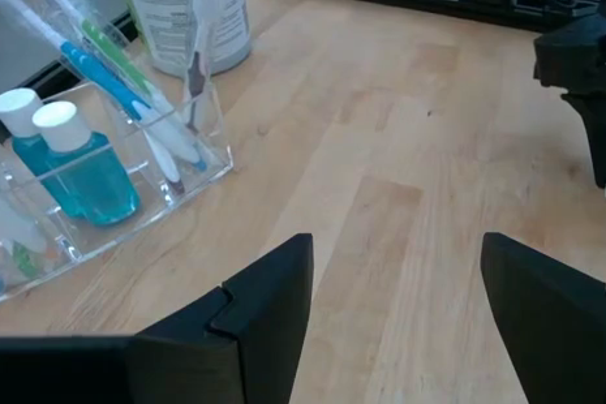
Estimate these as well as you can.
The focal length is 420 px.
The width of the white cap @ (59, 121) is 2.2 cm.
